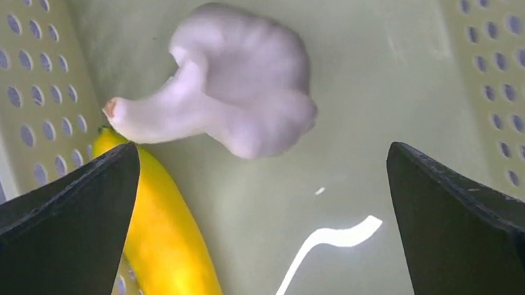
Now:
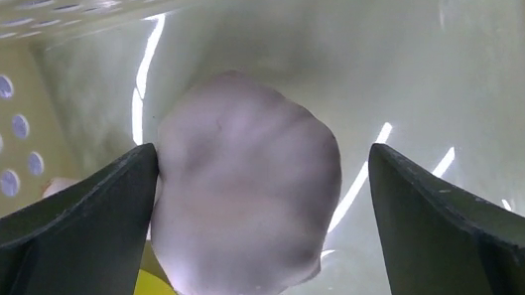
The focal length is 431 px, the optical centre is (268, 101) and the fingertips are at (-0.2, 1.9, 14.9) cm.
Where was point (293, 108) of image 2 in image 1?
[267, 19]
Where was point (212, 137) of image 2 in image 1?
[217, 45]
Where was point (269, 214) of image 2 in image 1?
[271, 93]
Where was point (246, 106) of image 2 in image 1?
[236, 20]
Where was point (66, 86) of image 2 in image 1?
[88, 20]
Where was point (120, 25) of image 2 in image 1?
out of view
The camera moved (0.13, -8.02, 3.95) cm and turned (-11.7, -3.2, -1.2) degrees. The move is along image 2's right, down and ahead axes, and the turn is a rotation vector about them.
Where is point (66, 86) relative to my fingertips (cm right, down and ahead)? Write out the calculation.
In image 1: (88, 20)
Lens distortion: small
With the camera's turn undone = (88, 20) rotated by (11.7, 3.2, 1.2) degrees = (108, -77)
Parallax in y = -77 − 86 = -163 px
Pixels from centre = -77 − 101 = -178 px
Depth = (focal length × move down − pixels from centre × move ahead) / parallax = (431 × (-8.02) − (-178) × 3.95) / (-163) = (-3456.62 − (-703.1)) / (-163) = -2753.52 / (-163) = 16.9 cm
Right of the camera = (x − centre x) × depth / focal length = (66 − 268) × 16.9 / 431 = -7.9 cm
Down from the camera = (y − centre y) × depth / focal length = (86 − 101) × 16.9 / 431 = -0.6 cm
From the fingertips = (right, down, depth) − fingertips = (-7.9, -0.6, 16.9) − (-0.2, 1.9, 14.9) = (-7.7, -2.5, 2.0) cm
Would the fingertips close on that exact spot? no
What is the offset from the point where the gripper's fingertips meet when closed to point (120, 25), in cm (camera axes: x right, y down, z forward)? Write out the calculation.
In image 1: out of view, so can't triangulate
Depth by eye ≈ 16.2 cm
Right of the camera = (x − centre x) × depth / focal length = (120 − 268) × 16.2 / 431 = -5.6 cm
Down from the camera = (y − centre y) × depth / focal length = (25 − 101) × 16.2 / 431 = -2.9 cm
From the fingertips = (right, down, depth) − fingertips = (-5.6, -2.9, 16.2) − (-0.2, 1.9, 14.9) = (-5.4, -4.8, 1.3) cm
Would the fingertips close on that exact spot? no
